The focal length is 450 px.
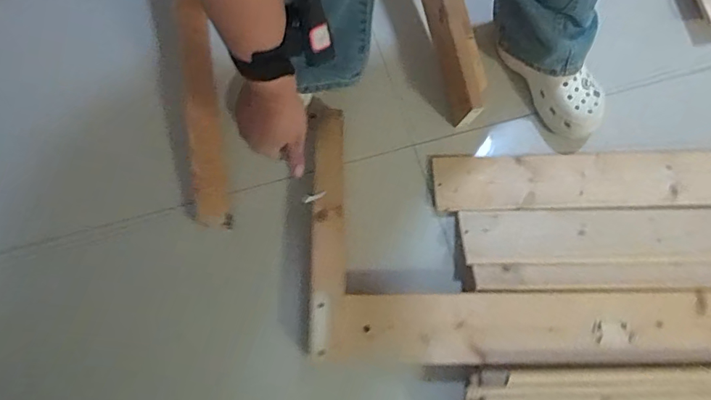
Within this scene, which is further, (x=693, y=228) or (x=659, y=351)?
(x=693, y=228)

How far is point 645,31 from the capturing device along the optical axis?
0.910m

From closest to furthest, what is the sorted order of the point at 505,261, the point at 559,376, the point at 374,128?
1. the point at 559,376
2. the point at 505,261
3. the point at 374,128

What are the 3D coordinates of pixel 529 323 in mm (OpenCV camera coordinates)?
(249, 177, 653)

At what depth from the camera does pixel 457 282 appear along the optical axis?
711 millimetres

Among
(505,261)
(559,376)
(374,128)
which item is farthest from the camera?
(374,128)

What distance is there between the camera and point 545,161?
30.21 inches

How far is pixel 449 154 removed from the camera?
30.44 inches

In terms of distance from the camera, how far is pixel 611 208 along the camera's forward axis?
73.4 cm

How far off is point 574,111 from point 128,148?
908mm

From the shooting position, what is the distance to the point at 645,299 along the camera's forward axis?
67.0 centimetres

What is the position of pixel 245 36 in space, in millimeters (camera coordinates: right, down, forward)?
(-93, -138, 381)

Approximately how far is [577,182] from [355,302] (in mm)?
418

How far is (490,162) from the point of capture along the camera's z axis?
0.767 metres

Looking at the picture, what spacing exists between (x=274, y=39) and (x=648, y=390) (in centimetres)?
64.2

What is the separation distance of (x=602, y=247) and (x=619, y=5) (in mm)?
543

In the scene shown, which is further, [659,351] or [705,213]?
[705,213]

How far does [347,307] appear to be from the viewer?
652 millimetres

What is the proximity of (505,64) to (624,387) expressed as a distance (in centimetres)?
53.5

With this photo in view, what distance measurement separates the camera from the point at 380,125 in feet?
2.759

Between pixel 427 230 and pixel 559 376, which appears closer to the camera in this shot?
pixel 559 376

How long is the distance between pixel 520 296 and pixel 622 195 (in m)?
0.253

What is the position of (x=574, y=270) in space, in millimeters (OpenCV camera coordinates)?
(331, 107, 693)
